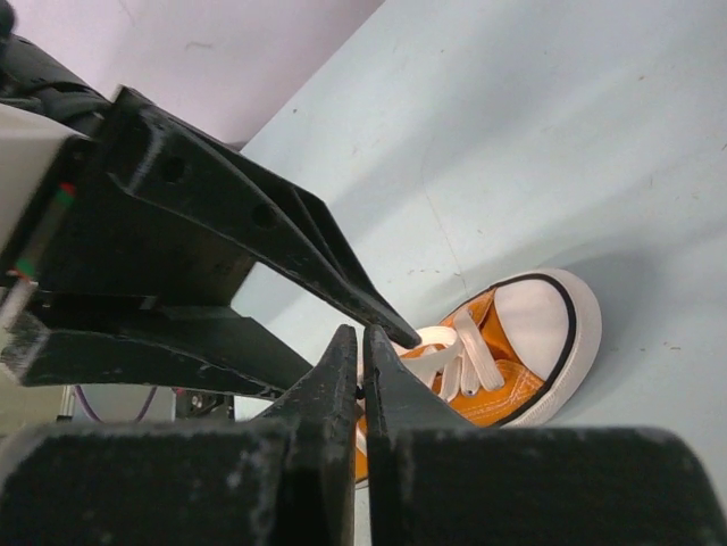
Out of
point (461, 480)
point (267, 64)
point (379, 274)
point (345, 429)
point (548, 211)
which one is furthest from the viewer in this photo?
point (267, 64)

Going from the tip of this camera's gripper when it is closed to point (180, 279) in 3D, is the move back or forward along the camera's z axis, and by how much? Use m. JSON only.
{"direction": "forward", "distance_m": 0.031}

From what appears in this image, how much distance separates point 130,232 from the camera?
150mm

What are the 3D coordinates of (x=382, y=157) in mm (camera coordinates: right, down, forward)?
(19, -115, 489)

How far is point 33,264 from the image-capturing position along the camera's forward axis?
0.135 m

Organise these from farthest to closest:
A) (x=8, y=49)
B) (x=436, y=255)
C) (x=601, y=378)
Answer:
(x=436, y=255), (x=601, y=378), (x=8, y=49)

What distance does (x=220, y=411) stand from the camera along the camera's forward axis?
56.6 cm

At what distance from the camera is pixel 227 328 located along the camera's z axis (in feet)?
0.632

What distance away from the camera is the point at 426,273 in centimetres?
40.6

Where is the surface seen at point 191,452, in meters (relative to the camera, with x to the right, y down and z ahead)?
(-0.012, 0.012, 0.033)

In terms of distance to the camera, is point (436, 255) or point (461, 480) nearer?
point (461, 480)

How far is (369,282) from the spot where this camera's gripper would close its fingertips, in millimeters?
57

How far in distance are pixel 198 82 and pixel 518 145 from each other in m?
0.479

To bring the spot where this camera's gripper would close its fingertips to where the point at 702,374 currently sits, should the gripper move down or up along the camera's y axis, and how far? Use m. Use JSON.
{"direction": "down", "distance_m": 0.035}

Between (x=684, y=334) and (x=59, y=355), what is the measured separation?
29.1 centimetres

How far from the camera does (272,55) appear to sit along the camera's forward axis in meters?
0.647

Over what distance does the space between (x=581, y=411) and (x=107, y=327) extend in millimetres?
261

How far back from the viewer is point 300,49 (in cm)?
64.5

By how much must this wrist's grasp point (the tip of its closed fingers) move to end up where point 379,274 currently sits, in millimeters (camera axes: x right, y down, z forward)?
(16, -17, 294)

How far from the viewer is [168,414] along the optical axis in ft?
2.110

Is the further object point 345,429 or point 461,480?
point 345,429

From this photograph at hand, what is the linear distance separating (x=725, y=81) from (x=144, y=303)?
0.337 meters

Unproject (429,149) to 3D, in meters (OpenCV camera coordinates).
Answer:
(0.060, -0.112, 0.443)

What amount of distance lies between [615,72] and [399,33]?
264mm

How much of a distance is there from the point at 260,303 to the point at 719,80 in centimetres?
45.9

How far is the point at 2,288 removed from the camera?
0.139m
